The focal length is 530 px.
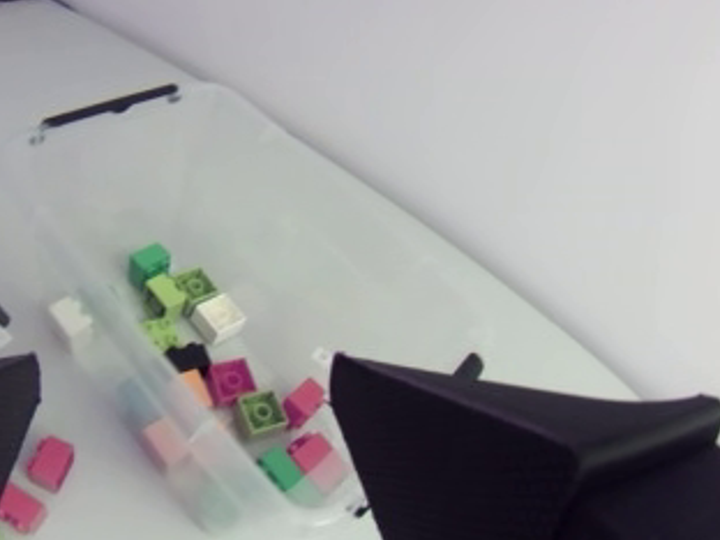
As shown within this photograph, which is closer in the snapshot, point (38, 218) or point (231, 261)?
point (38, 218)

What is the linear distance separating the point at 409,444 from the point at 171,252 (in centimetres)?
40.8

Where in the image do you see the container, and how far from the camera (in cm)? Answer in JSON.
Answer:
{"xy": [236, 222], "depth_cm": 41.0}

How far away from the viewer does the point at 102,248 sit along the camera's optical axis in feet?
1.267

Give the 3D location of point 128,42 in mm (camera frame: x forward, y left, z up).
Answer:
(705, 345, 359)

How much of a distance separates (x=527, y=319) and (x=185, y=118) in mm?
472

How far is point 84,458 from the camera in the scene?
1.063 feet

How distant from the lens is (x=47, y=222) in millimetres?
236

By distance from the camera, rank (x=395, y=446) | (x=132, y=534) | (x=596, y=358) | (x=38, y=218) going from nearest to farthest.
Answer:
(x=395, y=446) < (x=38, y=218) < (x=132, y=534) < (x=596, y=358)

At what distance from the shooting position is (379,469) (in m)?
0.093

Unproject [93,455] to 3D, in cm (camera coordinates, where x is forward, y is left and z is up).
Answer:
(32.8, 18.3, -14.0)

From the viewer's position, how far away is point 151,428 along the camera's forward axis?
0.330m

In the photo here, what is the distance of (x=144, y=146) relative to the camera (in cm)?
36.5

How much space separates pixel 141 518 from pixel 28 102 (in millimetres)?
514

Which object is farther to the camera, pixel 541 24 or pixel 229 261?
pixel 541 24

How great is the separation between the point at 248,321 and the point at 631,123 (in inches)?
17.84

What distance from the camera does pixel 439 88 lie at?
58.8 cm

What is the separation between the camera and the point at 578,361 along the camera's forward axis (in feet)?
2.082
